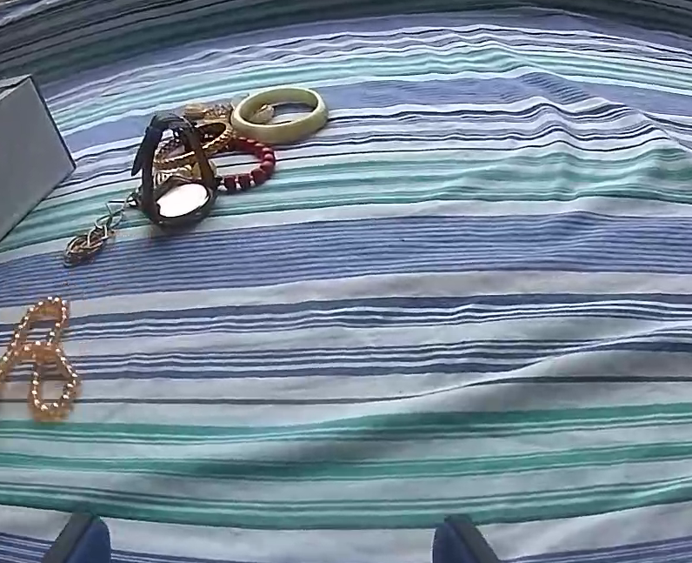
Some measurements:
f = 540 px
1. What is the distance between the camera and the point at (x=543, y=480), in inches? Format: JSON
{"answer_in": 7.7}
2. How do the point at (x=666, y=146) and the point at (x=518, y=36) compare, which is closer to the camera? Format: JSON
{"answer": "point at (x=666, y=146)"}
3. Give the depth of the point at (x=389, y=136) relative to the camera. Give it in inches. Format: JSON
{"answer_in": 15.4}
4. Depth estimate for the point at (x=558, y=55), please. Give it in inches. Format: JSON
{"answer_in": 19.4}
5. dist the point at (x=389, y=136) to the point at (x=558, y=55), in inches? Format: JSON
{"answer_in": 9.9}
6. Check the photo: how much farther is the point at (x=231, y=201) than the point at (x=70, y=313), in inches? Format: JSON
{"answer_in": 2.3}
